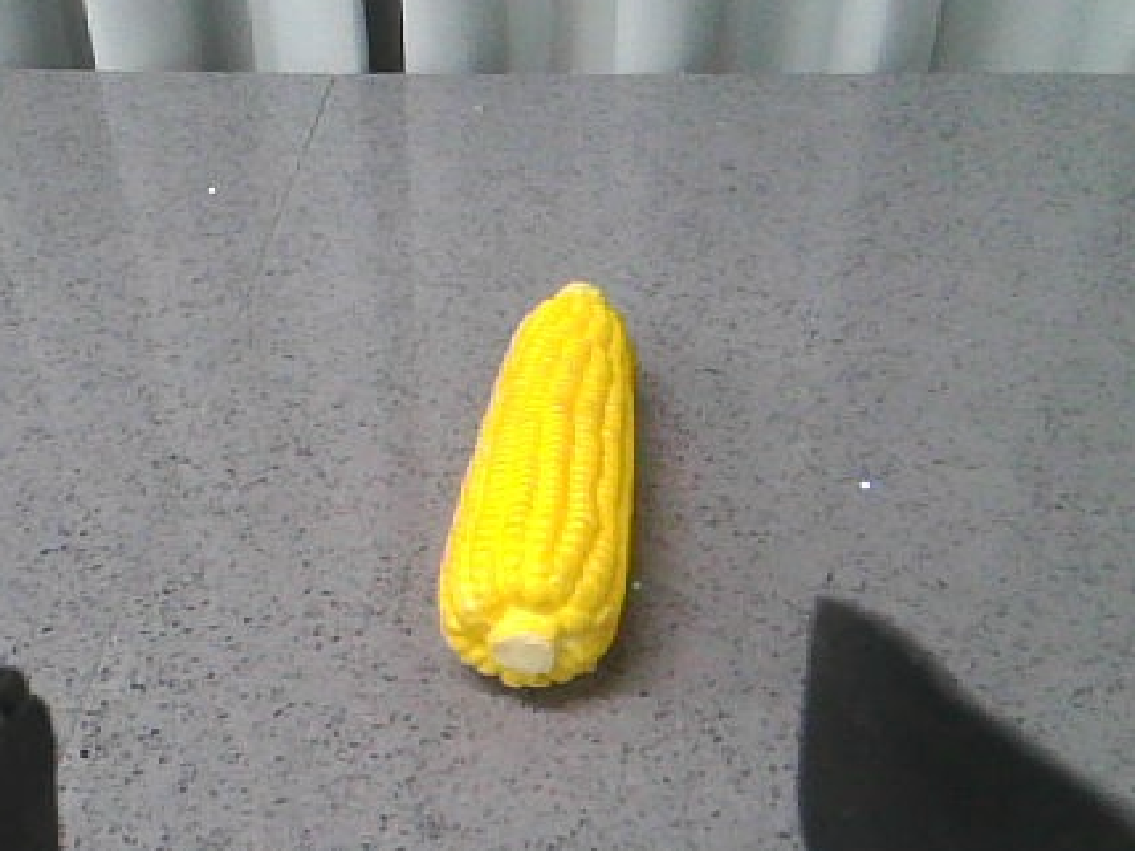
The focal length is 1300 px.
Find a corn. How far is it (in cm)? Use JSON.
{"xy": [539, 536], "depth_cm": 34.2}
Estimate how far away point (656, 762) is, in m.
0.34
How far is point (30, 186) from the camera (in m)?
0.62
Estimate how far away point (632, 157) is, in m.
0.62
